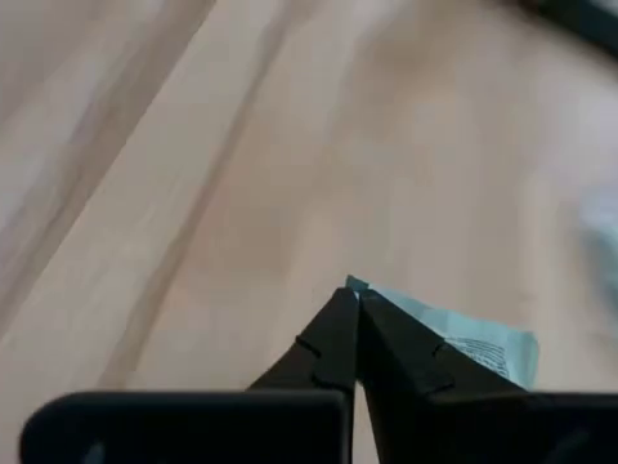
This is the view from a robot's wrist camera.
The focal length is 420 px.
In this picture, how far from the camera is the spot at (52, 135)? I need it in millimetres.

The spot at (52, 135) appears at a camera distance of 181 mm.

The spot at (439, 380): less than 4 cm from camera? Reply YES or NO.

NO

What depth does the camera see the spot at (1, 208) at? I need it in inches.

From where the picture was taken, the spot at (1, 208) is about 6.4 in away.

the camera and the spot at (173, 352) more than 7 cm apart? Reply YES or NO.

YES

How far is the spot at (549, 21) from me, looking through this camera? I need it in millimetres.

Along the camera's viewing axis, the spot at (549, 21) is 381 mm out.

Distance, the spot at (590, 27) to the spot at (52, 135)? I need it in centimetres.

Straight-line distance, the spot at (590, 27) to the spot at (52, 135): 45.0 cm.

